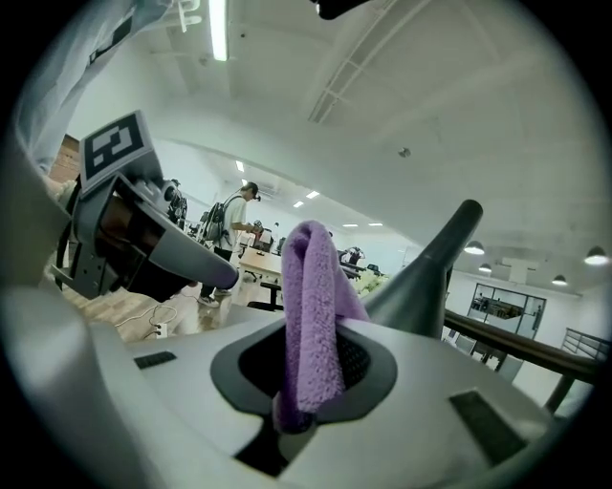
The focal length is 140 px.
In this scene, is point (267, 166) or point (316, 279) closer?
point (316, 279)

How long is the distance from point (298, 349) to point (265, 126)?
288.1 centimetres

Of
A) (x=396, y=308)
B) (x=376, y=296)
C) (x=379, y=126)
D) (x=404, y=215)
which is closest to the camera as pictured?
(x=396, y=308)

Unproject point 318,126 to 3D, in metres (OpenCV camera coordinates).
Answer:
(0.224, -2.110, 2.236)

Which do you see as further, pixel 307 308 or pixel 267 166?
pixel 267 166

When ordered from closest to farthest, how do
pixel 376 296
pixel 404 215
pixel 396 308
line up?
pixel 396 308, pixel 376 296, pixel 404 215

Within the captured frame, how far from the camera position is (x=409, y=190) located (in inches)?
106.62

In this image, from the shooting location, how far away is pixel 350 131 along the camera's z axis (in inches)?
89.56

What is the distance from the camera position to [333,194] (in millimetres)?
2589

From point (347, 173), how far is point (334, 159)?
0.36m

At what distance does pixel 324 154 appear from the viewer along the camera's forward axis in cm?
236.3

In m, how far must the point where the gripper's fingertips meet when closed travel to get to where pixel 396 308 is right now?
0.12

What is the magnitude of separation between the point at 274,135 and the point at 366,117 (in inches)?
62.42

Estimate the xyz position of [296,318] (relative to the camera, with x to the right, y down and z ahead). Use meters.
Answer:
(-0.006, 0.044, 0.076)

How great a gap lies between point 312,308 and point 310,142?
2.82 meters

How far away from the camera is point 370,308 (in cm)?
16.5

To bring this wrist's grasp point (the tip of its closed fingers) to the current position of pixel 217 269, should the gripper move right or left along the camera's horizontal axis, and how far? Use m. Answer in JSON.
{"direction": "left", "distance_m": 0.072}

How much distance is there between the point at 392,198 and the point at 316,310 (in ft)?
11.37

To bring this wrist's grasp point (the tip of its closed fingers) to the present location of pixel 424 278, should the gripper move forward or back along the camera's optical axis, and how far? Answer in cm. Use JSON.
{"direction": "forward", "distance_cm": 4.2}

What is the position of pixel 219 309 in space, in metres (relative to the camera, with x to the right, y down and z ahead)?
(-1.073, 0.850, 1.516)

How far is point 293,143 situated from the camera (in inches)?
86.44

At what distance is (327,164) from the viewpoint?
95.26 inches

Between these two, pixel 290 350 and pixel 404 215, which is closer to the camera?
pixel 290 350

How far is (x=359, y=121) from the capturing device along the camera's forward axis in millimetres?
2018

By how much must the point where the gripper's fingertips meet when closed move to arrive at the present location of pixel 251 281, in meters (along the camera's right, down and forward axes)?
(-1.163, 0.795, 2.751)

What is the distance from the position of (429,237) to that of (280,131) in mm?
4459

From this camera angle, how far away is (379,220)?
2.99 m
